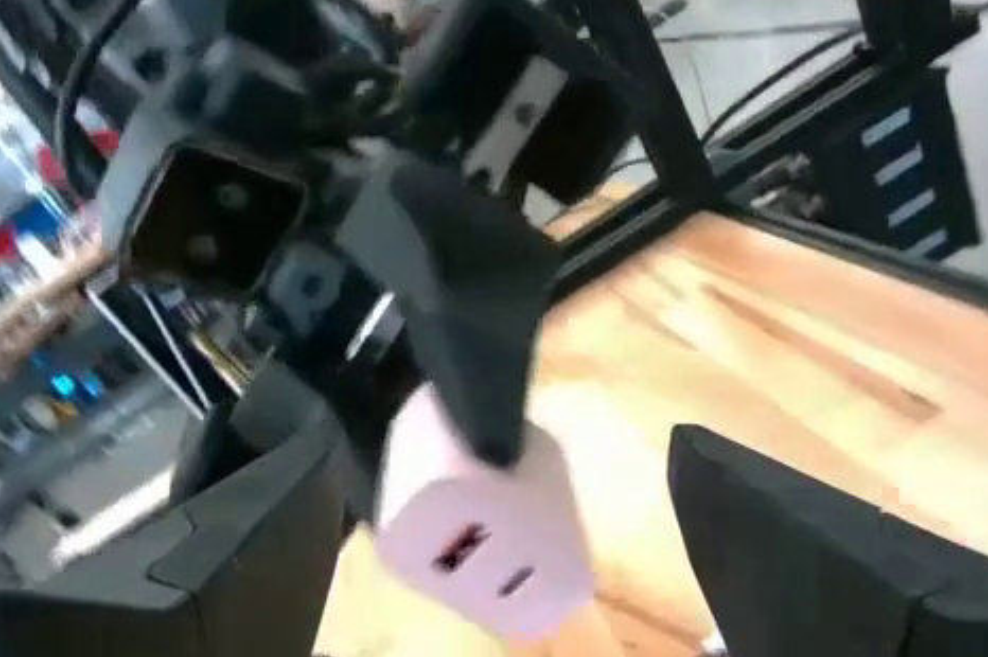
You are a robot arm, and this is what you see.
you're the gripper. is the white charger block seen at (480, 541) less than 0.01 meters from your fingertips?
no
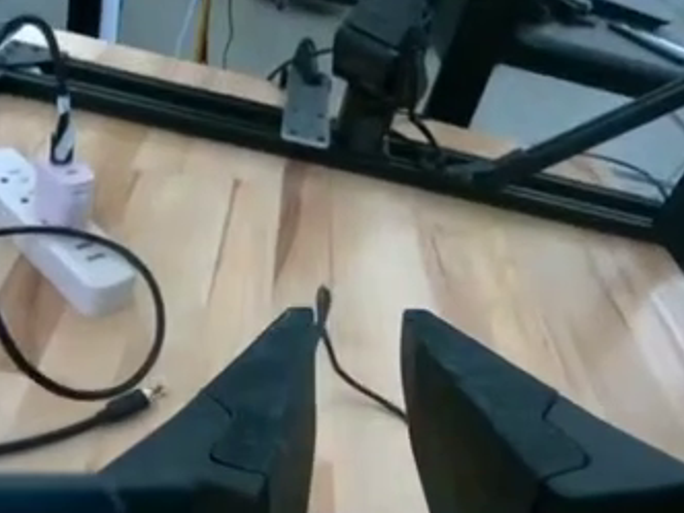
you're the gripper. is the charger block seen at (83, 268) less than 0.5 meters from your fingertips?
yes
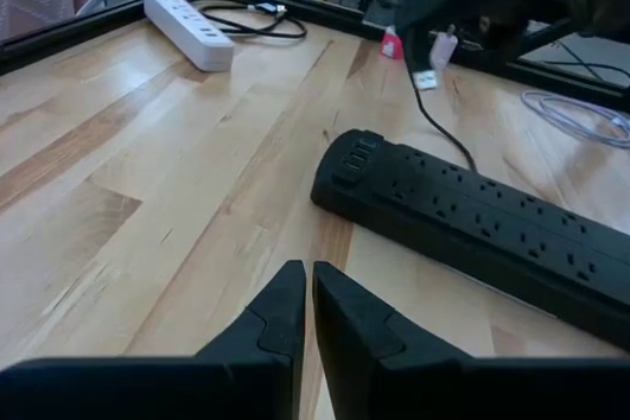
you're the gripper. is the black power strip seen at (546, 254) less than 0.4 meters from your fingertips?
yes
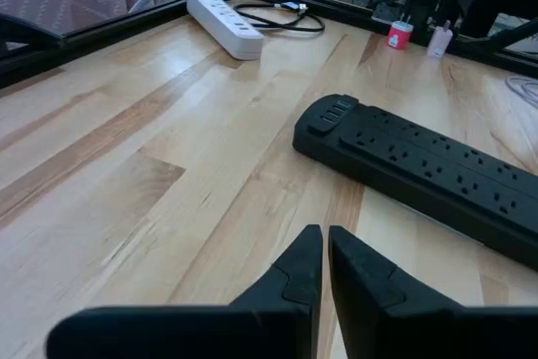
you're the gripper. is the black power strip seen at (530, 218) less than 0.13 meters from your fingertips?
no
